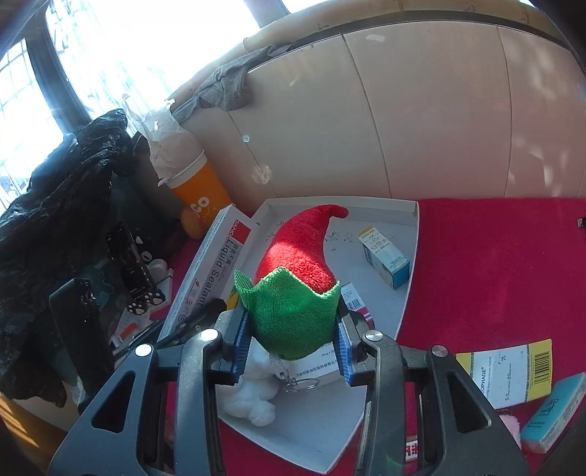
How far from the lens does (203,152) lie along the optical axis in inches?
12.90

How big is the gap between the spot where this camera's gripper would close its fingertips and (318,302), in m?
0.04

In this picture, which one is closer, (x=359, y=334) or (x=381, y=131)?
(x=359, y=334)

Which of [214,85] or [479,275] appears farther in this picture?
[214,85]

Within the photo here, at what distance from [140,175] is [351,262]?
535 mm

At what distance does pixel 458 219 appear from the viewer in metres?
0.24

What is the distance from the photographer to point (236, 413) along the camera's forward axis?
6.11 inches

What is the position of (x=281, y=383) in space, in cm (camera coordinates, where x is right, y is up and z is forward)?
(-0.9, -15.1, 20.0)

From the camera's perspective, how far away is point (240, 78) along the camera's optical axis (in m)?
0.24

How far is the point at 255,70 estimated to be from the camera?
9.22 inches

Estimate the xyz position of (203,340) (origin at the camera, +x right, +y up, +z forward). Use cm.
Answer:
(-3.2, -3.7, 7.2)

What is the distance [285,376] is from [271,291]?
121 millimetres

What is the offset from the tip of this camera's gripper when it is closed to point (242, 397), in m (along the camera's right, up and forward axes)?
(-0.044, -0.104, 0.032)

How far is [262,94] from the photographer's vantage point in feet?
0.85

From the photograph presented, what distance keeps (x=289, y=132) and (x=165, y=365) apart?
0.31 m

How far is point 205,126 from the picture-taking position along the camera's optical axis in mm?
326

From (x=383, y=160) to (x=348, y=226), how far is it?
0.11m

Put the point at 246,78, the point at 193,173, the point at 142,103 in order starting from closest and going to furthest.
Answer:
the point at 246,78
the point at 193,173
the point at 142,103

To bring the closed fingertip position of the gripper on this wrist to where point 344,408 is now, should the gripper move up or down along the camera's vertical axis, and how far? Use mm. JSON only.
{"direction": "down", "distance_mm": 123}

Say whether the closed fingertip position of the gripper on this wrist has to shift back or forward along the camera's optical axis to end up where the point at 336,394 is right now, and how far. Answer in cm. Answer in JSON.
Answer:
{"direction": "forward", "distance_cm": 4.7}

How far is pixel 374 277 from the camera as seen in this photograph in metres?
0.25

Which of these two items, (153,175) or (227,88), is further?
(153,175)

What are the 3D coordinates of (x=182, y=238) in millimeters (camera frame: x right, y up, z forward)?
(-257, 1, 496)

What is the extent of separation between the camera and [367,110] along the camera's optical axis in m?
0.23

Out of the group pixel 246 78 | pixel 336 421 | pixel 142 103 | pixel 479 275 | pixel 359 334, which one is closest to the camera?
pixel 359 334

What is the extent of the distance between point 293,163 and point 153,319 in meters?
0.38

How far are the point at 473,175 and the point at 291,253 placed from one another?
298mm
